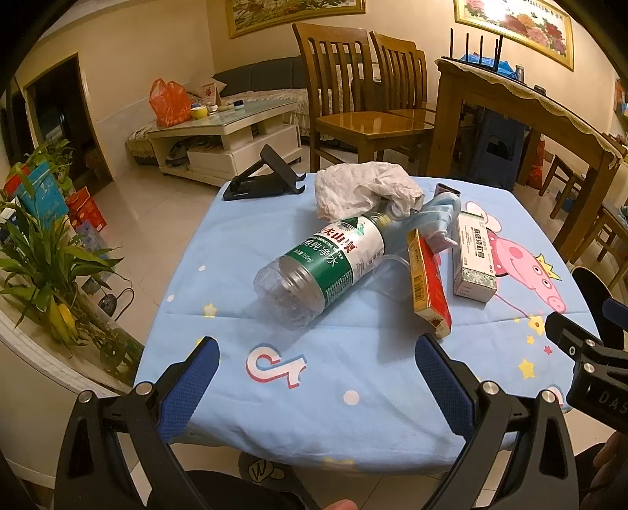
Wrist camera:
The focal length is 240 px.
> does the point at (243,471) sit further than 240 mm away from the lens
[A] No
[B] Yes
B
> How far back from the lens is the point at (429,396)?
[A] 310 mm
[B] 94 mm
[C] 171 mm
C
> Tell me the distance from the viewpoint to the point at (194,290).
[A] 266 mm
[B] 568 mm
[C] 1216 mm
A
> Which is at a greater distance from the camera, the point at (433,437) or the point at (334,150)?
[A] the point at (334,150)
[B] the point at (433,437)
A
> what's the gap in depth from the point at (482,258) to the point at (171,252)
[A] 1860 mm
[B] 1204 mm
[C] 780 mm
C
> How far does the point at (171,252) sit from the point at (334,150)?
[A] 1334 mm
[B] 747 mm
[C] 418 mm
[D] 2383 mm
A
